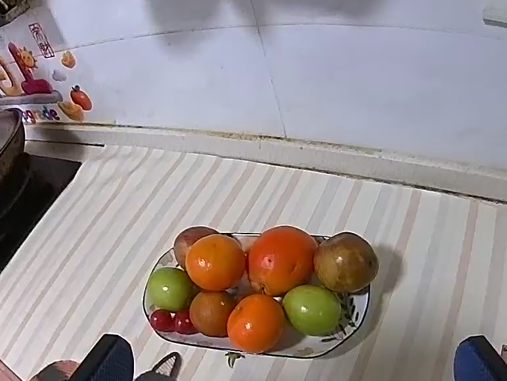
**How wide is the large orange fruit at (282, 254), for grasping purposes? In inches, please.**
2.7 inches.

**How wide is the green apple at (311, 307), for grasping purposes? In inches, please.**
2.3 inches.

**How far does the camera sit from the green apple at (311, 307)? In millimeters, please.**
401 millimeters.

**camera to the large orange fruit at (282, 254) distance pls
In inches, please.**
16.7 inches.

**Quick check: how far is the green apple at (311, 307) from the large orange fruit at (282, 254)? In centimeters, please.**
6.5 centimeters.

